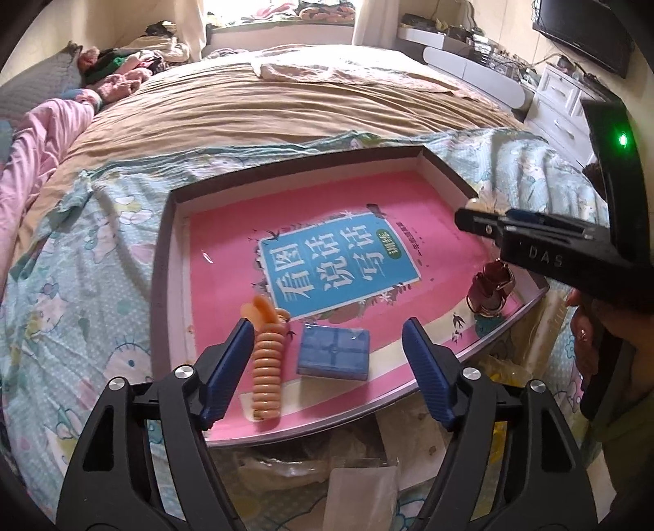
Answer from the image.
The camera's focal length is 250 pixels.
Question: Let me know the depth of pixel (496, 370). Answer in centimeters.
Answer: around 12.6 centimeters

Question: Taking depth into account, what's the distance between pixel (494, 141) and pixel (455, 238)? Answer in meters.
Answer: around 0.328 meters

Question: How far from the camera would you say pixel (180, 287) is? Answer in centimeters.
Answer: around 18.5 centimeters

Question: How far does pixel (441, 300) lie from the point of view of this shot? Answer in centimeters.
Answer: around 19.2 centimeters

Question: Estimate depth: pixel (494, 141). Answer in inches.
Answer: around 14.8 inches

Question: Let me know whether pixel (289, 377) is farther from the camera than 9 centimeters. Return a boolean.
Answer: true

